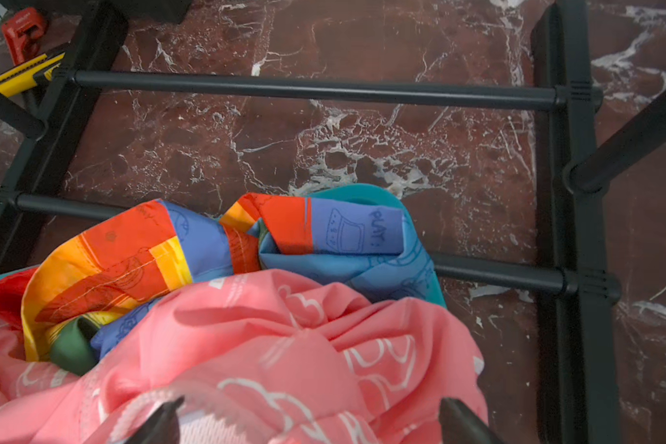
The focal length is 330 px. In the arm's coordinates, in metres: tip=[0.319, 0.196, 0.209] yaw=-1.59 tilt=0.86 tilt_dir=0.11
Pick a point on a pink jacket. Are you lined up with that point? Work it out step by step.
Pink jacket: at (253, 315)
Going straight down, the gripper lands at: (312, 415)
Gap right in the image ~ -0.031 m
Gap up in the image ~ 0.032 m
Image right, in the arm's axes = (cos(yaw), sin(yaw)) = (cos(-1.59), sin(-1.59)) = (-0.019, -1.000)
Image up, in the arm's axes = (-sin(yaw), cos(yaw)) = (1.000, -0.019)
Move = gap right * image right + gap up * image up = -0.031 * (-0.019, -1.000) + 0.032 * (1.000, -0.019) = (0.033, 0.030) m
New position = tip + move = (0.319, 0.196) + (0.033, 0.030) = (0.352, 0.226) m
Distance to move = sqrt(0.033**2 + 0.030**2) = 0.045 m
Lined up (within 0.02 m)? 0.045 >= 0.02, so no
